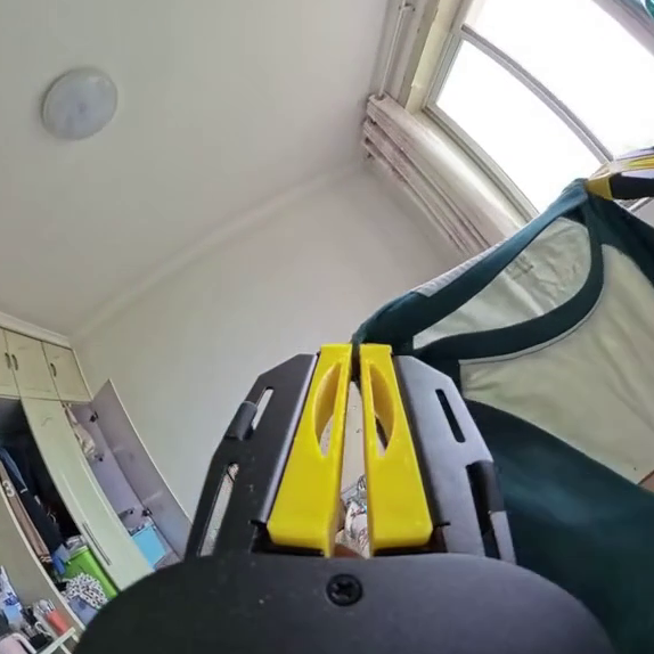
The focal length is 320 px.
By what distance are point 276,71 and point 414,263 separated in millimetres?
1867

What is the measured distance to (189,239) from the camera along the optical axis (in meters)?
2.51

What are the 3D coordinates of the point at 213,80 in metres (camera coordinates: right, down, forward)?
(-0.658, -1.374, 1.430)

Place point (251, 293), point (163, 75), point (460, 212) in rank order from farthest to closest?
point (251, 293) > point (460, 212) > point (163, 75)

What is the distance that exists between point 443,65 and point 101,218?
8.488 ft

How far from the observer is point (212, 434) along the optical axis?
2.27m

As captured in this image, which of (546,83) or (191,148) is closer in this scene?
(546,83)

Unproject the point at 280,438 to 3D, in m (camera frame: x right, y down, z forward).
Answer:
(-0.012, 0.029, 0.081)

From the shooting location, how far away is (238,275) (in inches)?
102.13

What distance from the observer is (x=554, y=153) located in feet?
5.01

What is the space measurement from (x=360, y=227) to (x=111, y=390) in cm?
253.9

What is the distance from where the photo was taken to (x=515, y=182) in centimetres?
195.9

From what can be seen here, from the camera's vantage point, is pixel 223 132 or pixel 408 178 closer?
pixel 223 132

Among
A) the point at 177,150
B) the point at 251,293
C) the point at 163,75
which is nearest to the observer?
the point at 163,75

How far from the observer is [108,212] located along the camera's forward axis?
5.799 feet

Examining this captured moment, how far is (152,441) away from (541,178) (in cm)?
344.2

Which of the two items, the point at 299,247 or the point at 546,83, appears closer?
the point at 546,83

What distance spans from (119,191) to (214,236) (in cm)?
99.7

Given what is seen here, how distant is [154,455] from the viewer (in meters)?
2.20

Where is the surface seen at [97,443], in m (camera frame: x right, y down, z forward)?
(-1.907, 0.931, 2.152)

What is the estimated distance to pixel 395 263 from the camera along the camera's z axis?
2710 millimetres

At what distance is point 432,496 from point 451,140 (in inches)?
106.99

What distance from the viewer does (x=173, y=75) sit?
1.27 m
